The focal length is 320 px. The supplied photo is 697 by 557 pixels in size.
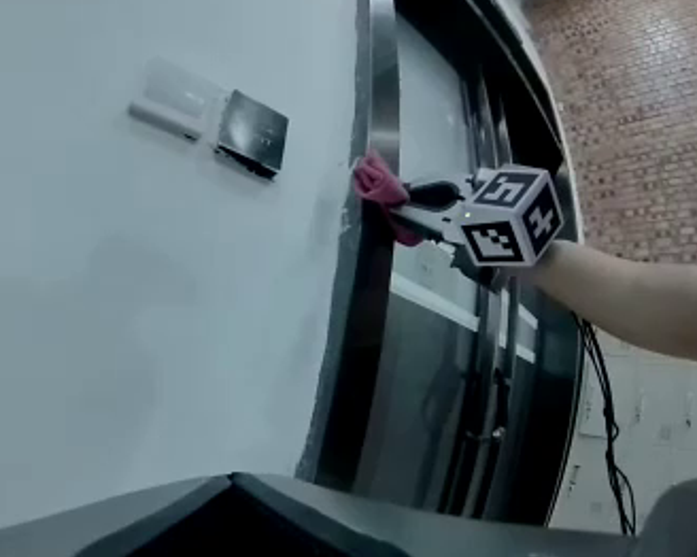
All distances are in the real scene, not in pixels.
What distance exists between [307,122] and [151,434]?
430mm

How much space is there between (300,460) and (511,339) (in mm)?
1177

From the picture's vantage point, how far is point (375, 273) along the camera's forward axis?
0.422 metres

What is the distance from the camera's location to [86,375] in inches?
7.95

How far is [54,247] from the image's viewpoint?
193 mm

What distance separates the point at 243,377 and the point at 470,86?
155.0 centimetres

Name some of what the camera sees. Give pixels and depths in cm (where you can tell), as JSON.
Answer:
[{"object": "brick wall", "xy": [659, 62]}, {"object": "cloth", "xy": [379, 181], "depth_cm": 40.8}]

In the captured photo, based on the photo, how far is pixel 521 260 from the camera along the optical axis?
32.1 centimetres

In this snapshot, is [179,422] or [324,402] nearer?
[179,422]

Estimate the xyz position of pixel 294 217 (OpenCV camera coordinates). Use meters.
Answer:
(-0.064, -0.075, 0.389)

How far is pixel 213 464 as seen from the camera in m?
0.279

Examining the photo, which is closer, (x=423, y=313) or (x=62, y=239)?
(x=62, y=239)

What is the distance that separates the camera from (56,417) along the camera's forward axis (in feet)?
0.579

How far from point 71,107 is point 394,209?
1.250ft

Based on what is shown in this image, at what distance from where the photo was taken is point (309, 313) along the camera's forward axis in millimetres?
388

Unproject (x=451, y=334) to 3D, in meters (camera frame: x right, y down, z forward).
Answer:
(0.323, 0.169, 1.028)

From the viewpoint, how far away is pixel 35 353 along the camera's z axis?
17.2 centimetres

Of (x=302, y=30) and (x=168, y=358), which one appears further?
(x=302, y=30)
